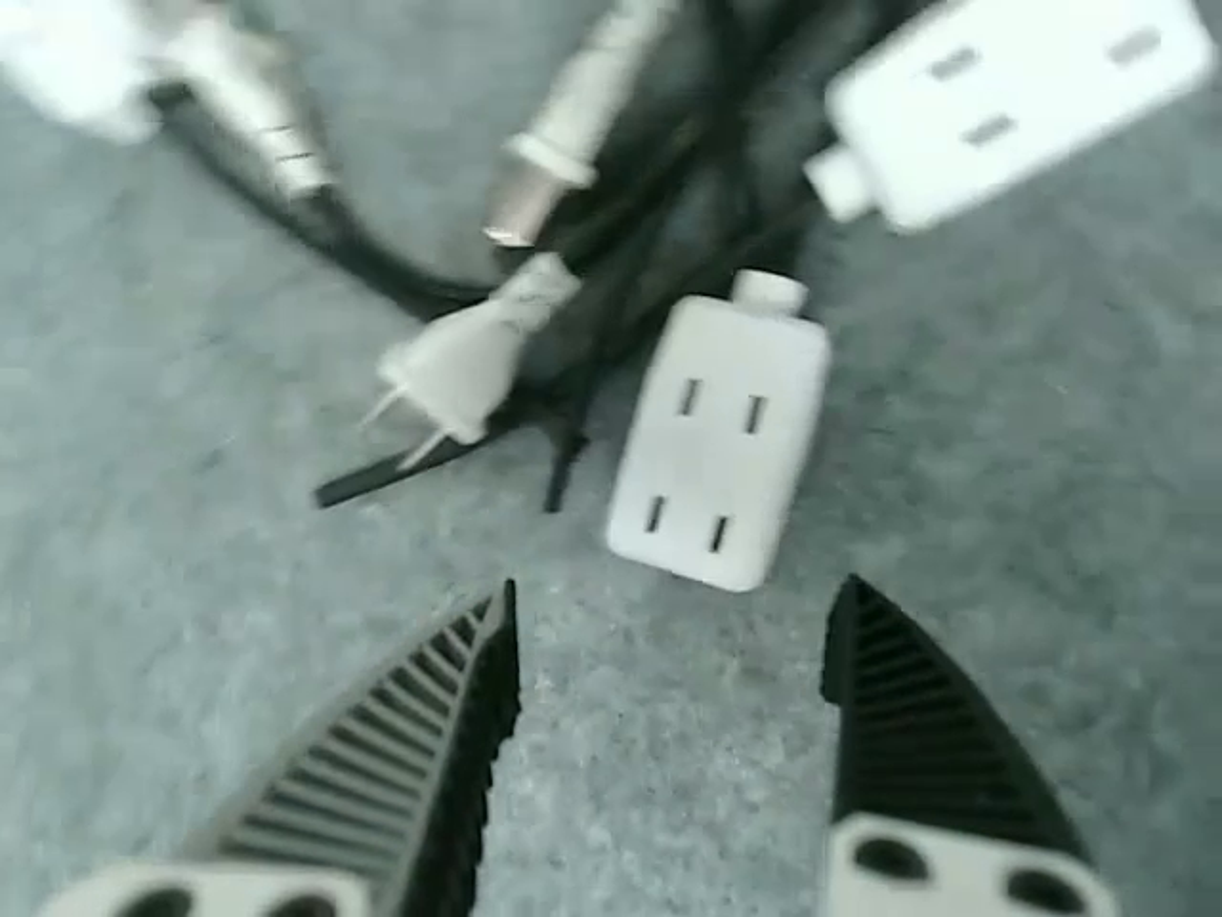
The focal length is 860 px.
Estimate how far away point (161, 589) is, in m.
0.229
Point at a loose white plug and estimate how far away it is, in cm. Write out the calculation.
Position in the image: (461, 363)
Endpoints: (448, 313), (504, 400)
Size in the image = √((504 − 448)² + (400 − 313)²) = 103 px
Physical size ≈ 2.0 cm
Distance from the camera = focal length × physical size ÷ size in the image = 860 × 2.0 ÷ 103 = 16.7 cm
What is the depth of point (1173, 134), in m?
0.145
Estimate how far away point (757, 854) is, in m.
0.180
